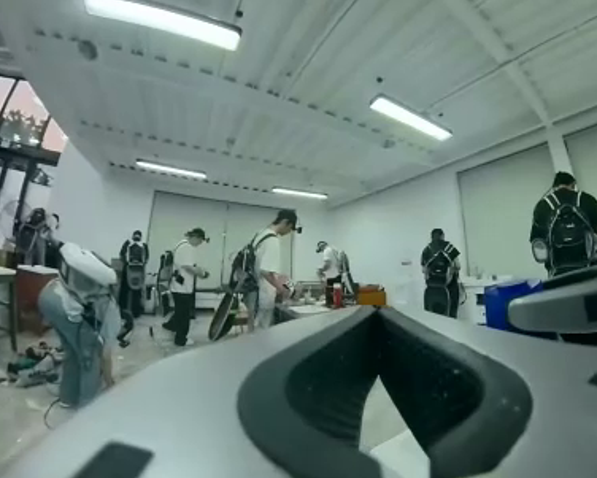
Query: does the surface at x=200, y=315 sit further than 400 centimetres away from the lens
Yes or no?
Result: Yes
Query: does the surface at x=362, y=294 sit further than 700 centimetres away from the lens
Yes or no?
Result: No
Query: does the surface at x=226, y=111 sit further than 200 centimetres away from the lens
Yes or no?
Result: Yes
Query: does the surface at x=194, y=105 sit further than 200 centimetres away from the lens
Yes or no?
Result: Yes
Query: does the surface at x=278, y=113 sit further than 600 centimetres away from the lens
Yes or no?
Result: No
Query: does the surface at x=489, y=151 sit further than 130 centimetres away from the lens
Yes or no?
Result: Yes
